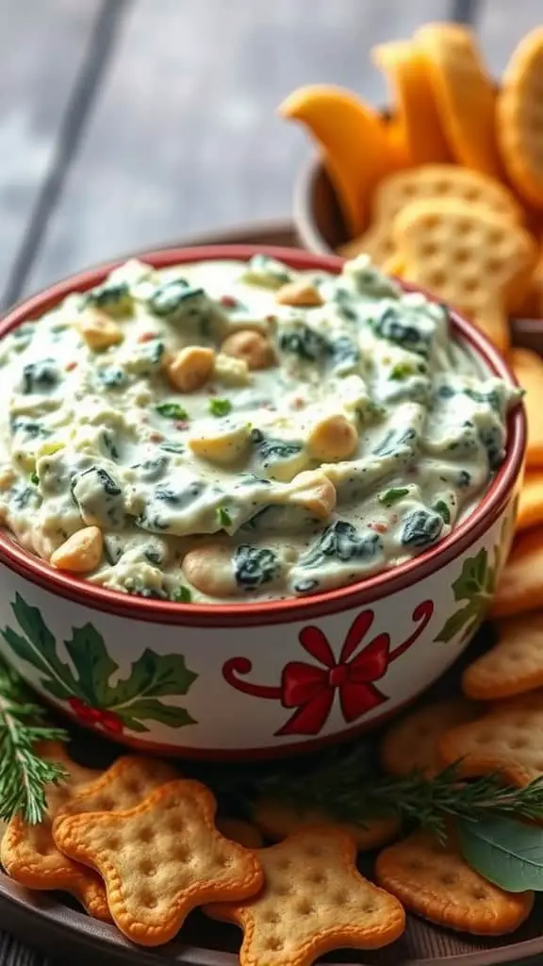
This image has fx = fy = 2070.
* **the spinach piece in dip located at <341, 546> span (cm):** 2
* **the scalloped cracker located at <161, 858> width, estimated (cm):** 5
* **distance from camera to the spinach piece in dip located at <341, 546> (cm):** 57
